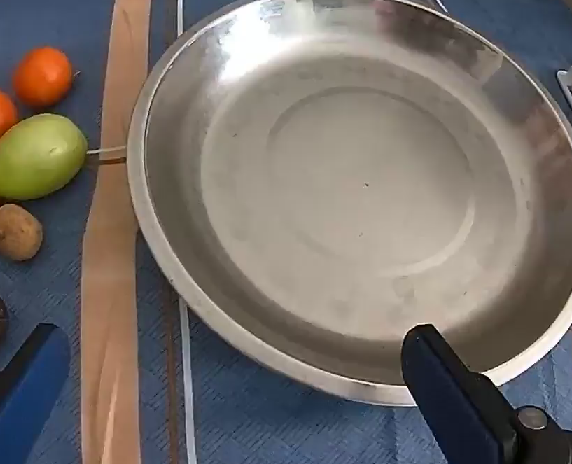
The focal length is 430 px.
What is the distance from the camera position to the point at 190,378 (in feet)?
0.516

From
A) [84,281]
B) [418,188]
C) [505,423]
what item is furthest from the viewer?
[418,188]

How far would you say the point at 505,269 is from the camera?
0.190 meters

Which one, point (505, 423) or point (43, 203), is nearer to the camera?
point (505, 423)

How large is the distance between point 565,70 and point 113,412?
1.210 feet

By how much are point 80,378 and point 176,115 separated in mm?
126

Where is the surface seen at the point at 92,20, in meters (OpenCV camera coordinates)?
(-0.125, -0.140, 0.237)

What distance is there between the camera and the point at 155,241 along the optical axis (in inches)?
5.82

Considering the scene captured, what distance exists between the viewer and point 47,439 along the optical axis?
0.453 feet

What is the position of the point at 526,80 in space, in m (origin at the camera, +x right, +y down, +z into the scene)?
(0.143, -0.084, 0.211)

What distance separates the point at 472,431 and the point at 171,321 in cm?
12.6

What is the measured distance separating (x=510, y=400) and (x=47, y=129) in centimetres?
24.1

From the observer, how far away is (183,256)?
0.153 m

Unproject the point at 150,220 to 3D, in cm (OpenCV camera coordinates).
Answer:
(-5.0, -0.4, 15.2)

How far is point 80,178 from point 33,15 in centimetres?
15.9

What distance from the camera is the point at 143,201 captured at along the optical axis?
0.155 metres

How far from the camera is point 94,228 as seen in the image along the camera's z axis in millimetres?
180

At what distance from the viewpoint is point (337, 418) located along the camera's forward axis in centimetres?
15.5

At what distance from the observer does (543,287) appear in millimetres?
171

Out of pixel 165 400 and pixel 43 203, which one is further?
pixel 43 203

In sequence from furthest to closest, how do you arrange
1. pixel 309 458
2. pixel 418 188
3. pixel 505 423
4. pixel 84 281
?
pixel 418 188 → pixel 84 281 → pixel 309 458 → pixel 505 423

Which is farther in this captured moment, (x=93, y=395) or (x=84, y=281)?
(x=84, y=281)

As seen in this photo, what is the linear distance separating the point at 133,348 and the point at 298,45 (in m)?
0.187
